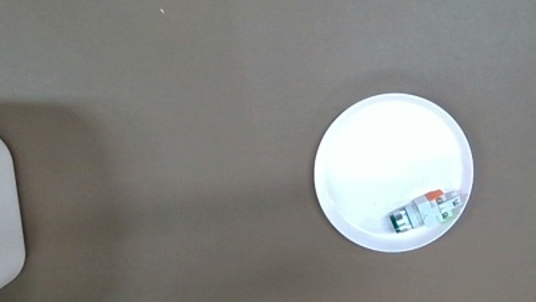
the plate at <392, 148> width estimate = 7.3 in
